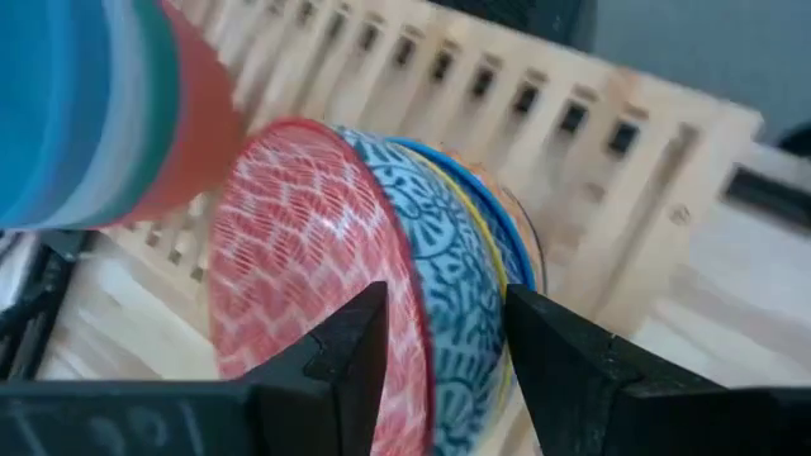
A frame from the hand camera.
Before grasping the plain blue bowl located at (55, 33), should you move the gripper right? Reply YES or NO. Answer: NO
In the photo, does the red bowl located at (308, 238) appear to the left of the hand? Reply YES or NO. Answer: YES
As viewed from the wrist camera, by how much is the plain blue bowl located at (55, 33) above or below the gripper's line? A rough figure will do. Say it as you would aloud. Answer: Seven centimetres up
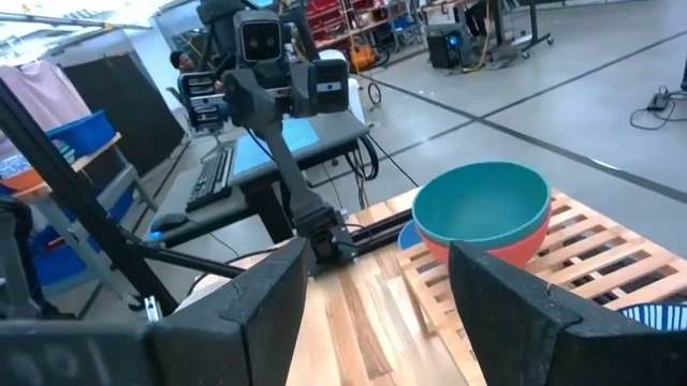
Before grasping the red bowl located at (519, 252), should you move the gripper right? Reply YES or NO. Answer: YES
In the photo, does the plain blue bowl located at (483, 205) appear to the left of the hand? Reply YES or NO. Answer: NO
